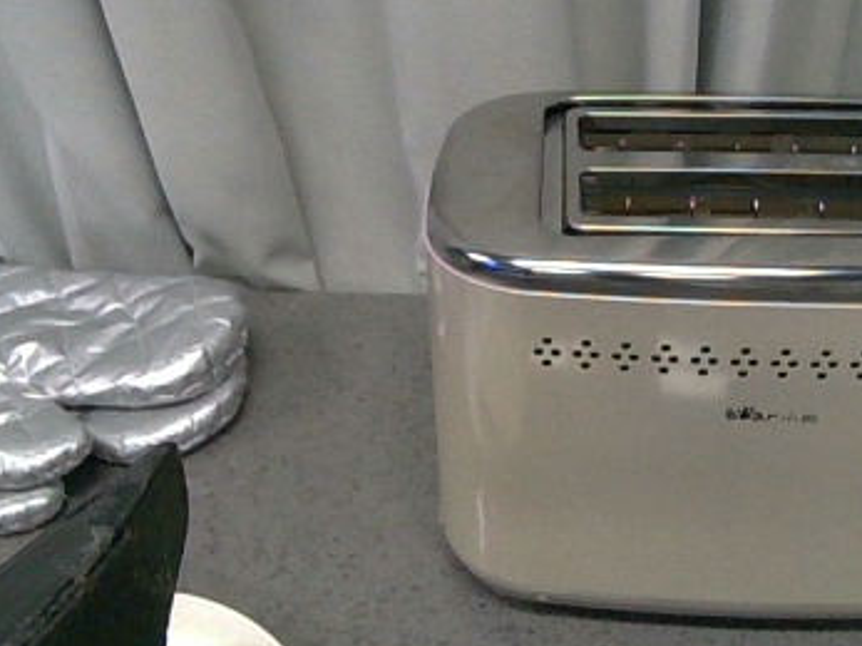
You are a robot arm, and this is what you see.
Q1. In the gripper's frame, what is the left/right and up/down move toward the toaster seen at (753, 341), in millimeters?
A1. Go 79 mm right and 123 mm down.

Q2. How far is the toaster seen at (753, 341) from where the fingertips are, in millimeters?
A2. I estimate 244 mm.

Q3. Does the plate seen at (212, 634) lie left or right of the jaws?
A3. My answer: left.

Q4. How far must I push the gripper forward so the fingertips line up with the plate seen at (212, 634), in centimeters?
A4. Roughly 19.2 cm.

